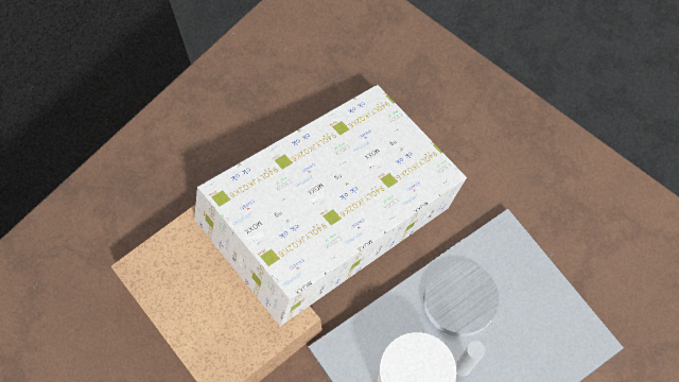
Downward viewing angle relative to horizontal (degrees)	68
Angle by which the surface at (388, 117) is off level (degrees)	15
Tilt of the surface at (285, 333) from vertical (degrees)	90
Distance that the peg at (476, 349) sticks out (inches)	2.6
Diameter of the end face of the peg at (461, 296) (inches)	2.1
